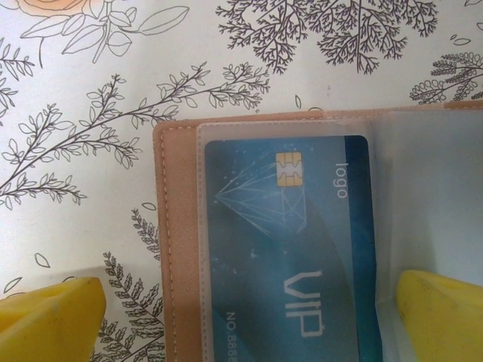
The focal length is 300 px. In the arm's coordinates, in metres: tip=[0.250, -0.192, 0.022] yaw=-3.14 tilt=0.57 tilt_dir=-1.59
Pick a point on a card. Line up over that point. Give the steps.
Card: pixel (287, 249)
Spot straight below the gripper: (249, 285)
Error right in the image ≈ 0.013 m
Error up in the image ≈ 0.012 m
Image right, in the arm's axes = (cos(yaw), sin(yaw)) = (cos(-3.14), sin(-3.14)) = (-1.000, -0.002)
Image up, in the arm's axes = (-sin(yaw), cos(yaw)) = (0.002, -1.000)
Move = error right · image right + error up · image up = 0.013 · (-1.000, -0.002) + 0.012 · (0.002, -1.000) = (-0.013, -0.012) m
Target = tip + move = (0.250, -0.192) + (-0.013, -0.012) = (0.237, -0.204) m
Length of the move = √((-0.013)² + (-0.012)²) = 0.018 m
Lined up to begin with (within 0.02 m)? 0.018 < 0.02, so yes
